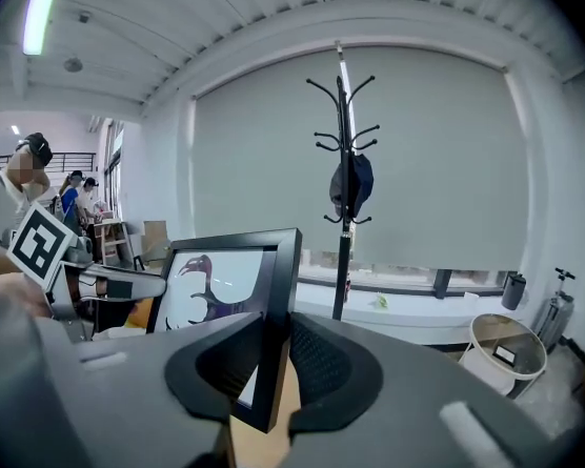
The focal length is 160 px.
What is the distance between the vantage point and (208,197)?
1534 millimetres

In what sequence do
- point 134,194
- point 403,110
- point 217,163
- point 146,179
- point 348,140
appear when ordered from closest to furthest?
1. point 348,140
2. point 403,110
3. point 217,163
4. point 146,179
5. point 134,194

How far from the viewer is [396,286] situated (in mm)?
1197

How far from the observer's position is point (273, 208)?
1318mm

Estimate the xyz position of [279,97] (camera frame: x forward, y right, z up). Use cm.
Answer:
(111.1, -9.2, 116.8)

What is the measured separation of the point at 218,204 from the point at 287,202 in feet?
2.48

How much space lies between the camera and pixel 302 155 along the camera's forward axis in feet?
3.79

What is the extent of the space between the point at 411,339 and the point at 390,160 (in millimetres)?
1321

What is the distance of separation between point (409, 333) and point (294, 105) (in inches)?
77.97

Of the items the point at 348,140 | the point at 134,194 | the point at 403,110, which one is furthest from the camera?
the point at 134,194

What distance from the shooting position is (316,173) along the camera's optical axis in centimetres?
115.3

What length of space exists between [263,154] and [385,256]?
4.148ft

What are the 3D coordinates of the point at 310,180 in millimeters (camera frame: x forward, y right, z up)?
(1173, 142, 407)

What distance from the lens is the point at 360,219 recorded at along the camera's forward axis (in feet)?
3.67

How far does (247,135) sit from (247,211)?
70.6 centimetres

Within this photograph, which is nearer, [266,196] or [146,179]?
[266,196]

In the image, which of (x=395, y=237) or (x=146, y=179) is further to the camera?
(x=146, y=179)

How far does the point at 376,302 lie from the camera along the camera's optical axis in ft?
3.62

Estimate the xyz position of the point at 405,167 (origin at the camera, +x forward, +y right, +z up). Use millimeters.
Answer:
(943, 788, 458)

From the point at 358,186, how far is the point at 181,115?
6.696 ft

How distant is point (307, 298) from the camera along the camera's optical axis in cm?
120.4

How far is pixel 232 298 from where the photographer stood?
0.11 meters
